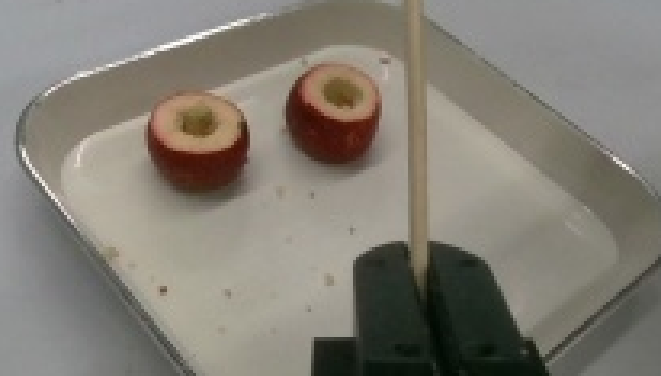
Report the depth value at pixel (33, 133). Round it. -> 20 centimeters
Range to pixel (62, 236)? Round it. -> 19 centimeters
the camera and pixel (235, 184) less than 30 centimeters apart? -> Yes
